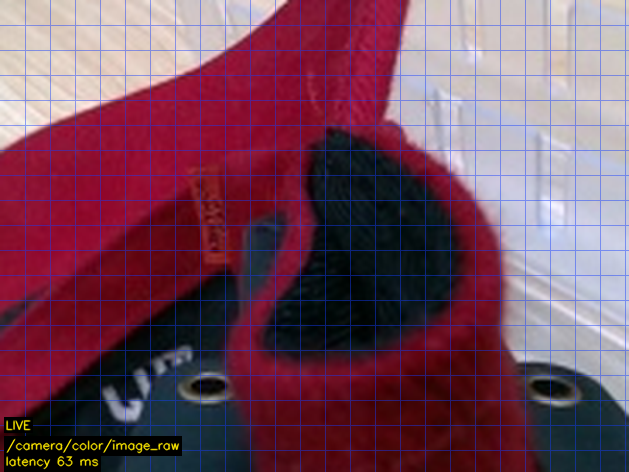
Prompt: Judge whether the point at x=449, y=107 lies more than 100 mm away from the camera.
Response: Yes

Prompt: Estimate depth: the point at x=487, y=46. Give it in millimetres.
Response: Around 312 mm

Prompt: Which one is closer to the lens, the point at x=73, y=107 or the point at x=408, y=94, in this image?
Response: The point at x=408, y=94

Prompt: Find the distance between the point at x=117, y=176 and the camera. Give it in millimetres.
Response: Around 181 mm

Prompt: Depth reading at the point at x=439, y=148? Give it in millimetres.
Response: Around 263 mm

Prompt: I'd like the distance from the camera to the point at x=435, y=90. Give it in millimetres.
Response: Around 247 mm

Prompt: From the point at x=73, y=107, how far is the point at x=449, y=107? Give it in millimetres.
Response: Around 218 mm

